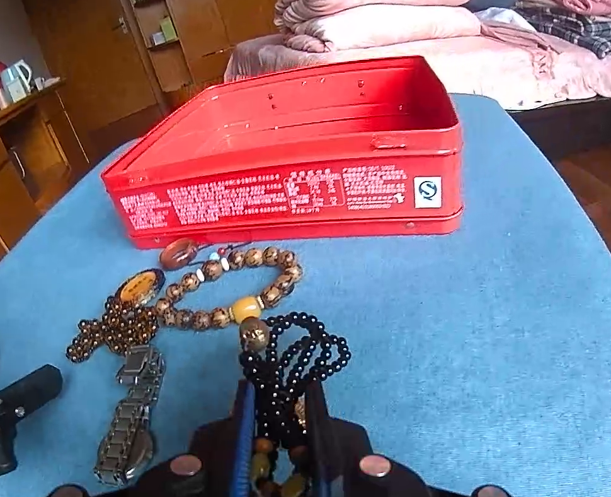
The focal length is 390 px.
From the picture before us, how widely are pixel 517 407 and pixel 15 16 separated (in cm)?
419.4

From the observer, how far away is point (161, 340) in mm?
202

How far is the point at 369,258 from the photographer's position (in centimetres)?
22.3

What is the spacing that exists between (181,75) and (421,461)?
147.58 inches

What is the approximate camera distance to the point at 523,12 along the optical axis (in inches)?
53.21

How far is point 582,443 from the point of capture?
0.11 meters

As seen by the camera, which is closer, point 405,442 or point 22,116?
point 405,442

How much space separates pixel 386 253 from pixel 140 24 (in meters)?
3.75

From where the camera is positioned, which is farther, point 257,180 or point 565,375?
point 257,180

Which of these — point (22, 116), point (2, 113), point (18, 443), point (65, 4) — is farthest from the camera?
point (65, 4)

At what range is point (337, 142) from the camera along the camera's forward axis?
0.21 metres

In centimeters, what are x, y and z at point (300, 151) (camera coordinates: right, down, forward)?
(-0.2, -5.5, 21.4)

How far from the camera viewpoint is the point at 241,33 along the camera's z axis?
10.028 feet

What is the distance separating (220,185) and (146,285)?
8.0cm

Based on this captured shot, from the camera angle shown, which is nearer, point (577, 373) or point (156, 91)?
point (577, 373)

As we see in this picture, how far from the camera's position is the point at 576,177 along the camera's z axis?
1.18m

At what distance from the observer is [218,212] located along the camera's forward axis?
0.825ft

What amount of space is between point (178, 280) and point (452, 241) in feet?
0.57

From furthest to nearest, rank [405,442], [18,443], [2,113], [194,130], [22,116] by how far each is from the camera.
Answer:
1. [22,116]
2. [2,113]
3. [194,130]
4. [18,443]
5. [405,442]

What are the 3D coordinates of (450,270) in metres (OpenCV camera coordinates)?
(0.080, 0.011, 0.203)

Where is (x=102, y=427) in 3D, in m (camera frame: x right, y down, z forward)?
(-0.102, 0.087, 0.160)

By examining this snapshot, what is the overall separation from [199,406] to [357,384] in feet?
0.24

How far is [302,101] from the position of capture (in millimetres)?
415
